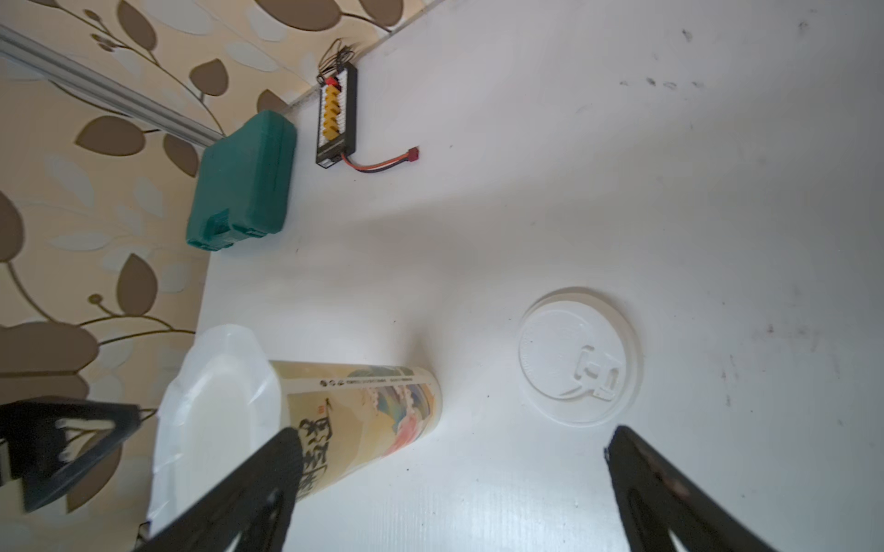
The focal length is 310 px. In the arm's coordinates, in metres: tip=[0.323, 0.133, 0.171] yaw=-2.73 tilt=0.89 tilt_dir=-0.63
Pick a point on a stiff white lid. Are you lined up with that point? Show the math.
Stiff white lid: at (579, 364)
Where the gripper would land, going straight down: (565, 400)
Error right in the picture ≈ 0.013 m
Error up in the picture ≈ 0.025 m
Picture right, in the arm's axes = (cos(yaw), sin(yaw)) = (cos(-2.73), sin(-2.73)) = (-0.916, -0.400)
Picture up, in the arm's axes = (-sin(yaw), cos(yaw)) = (0.400, -0.916)
Move = error right × picture right + error up × picture up = 0.013 × (-0.916, -0.400) + 0.025 × (0.400, -0.916) = (-0.002, -0.028) m
New position = tip + move = (0.323, 0.133) + (-0.002, -0.028) = (0.321, 0.105) m
Distance to move = √((-0.002)² + (-0.028)²) = 0.028 m
Lined up (within 0.02 m)? 0.028 ≥ 0.02, so no
